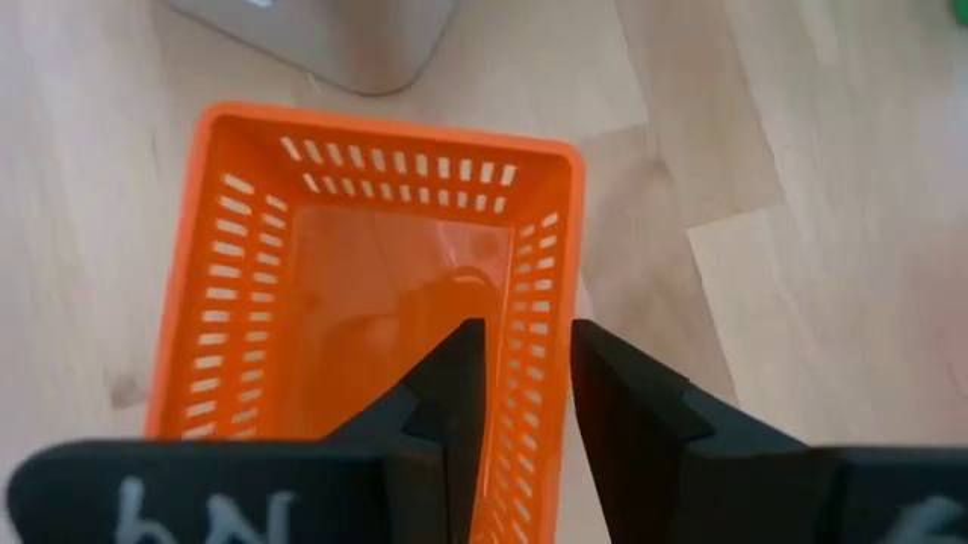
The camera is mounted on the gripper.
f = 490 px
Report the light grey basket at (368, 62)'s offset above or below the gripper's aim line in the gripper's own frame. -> Up: 2.6 in.
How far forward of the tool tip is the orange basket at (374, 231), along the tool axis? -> 3.4 in.
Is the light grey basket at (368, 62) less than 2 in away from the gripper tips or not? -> No.
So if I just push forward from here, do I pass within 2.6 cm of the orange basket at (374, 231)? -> No.
